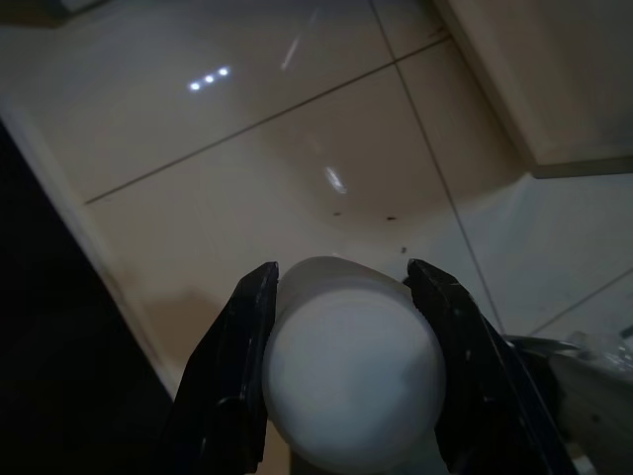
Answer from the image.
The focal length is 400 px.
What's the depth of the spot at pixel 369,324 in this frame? 0.076 m
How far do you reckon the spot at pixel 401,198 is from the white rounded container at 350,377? 0.654 m
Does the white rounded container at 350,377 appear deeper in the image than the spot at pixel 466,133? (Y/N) N
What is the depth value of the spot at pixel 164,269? 0.604 m
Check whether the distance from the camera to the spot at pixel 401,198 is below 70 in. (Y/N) Y
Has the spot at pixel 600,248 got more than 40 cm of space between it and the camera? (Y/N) Y
